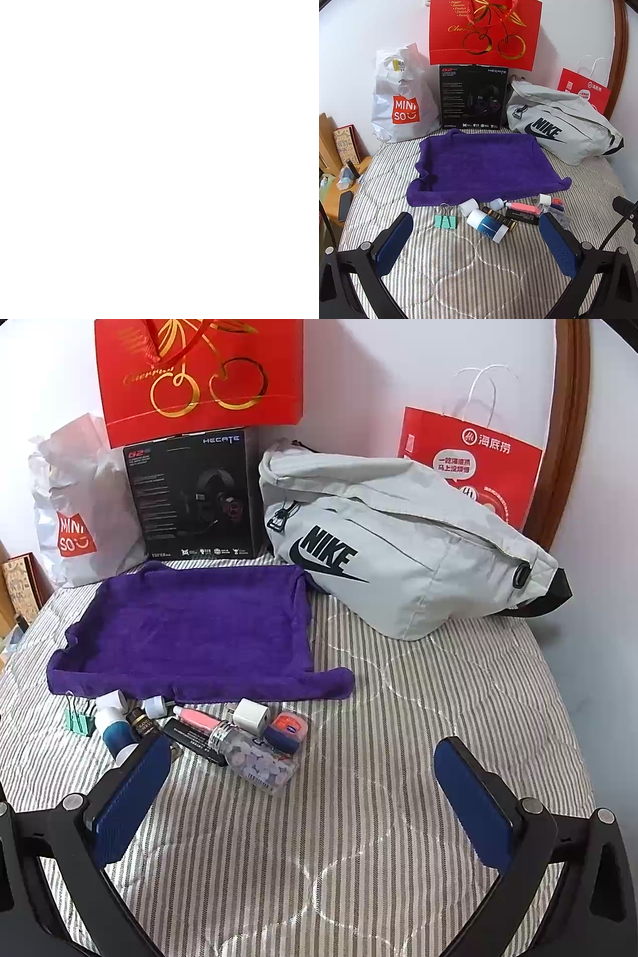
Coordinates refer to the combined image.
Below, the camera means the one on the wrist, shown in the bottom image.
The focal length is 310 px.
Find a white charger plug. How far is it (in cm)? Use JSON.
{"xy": [251, 716], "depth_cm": 28.5}
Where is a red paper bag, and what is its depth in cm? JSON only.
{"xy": [473, 463], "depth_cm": 34.4}
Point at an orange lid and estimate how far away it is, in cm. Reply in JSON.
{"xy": [288, 727], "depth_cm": 28.5}
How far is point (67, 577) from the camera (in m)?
0.452
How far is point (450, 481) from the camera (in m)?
0.370
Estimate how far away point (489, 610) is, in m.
0.321
